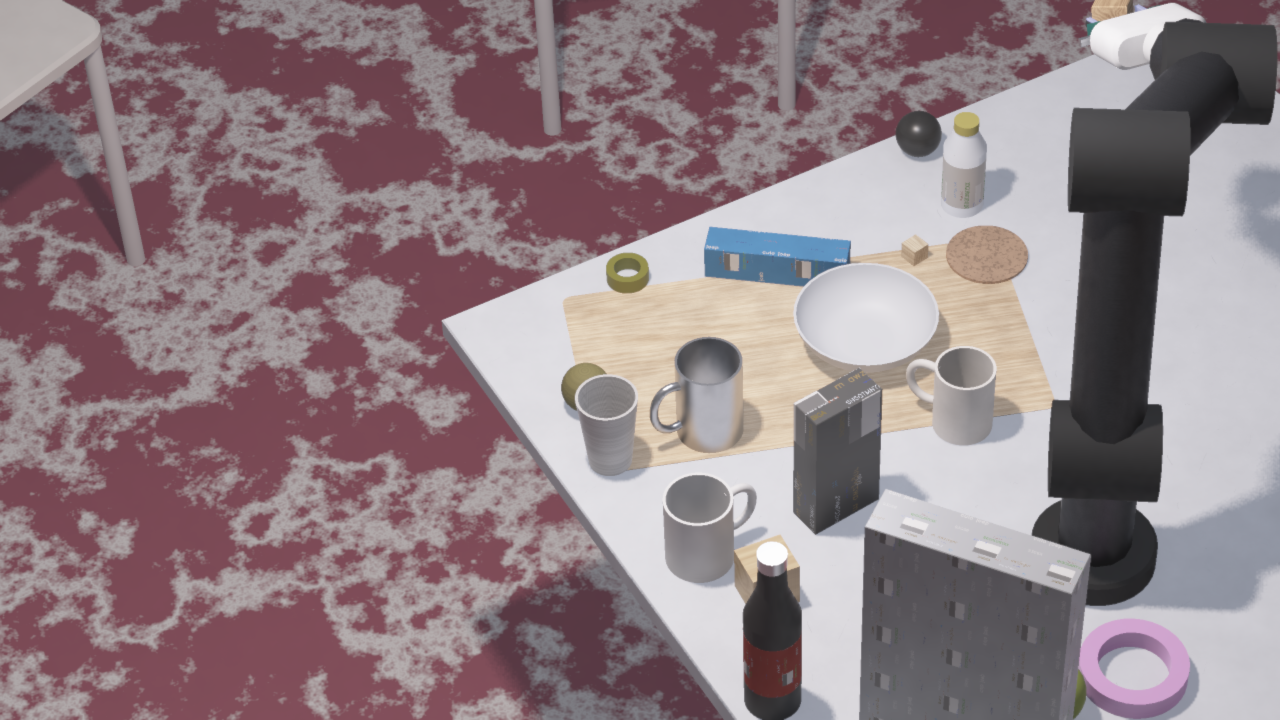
How far away does the surface at (1123, 331) sit from the point where this was shot? Answer in m. Use a full sentence.
=> The image puts the surface at (1123, 331) at a depth of 3.03 meters.
how far is the cup at (608, 422) from the surface at (842, 249) in real life
Answer in m. Use a full sentence.
=> The distance of the surface at (842, 249) from the cup at (608, 422) is about 0.42 meters.
Could you estimate how far the mug at (705, 395) is from the camera? Answer in m. Tell me briefly.
=> The depth at the mug at (705, 395) is 3.33 meters.
Tell me the distance from the viewpoint to the surface at (999, 230). Answer in m. Use a full sentence.
=> The distance between the camera and the surface at (999, 230) comes out to 3.63 meters.
Quick sanity check: the cup at (608, 422) more than 4 meters out from the camera? True or false?
=> False
How much distance separates the camera from the surface at (794, 169)? Answer in m. Use a full sentence.
=> The z-distance from the camera to the surface at (794, 169) is 4.79 meters.
Estimate the camera's range to the surface at (1193, 565). Answer in m. Use a full sentence.
=> Relative to the camera, the surface at (1193, 565) sits at a depth of 3.26 meters.
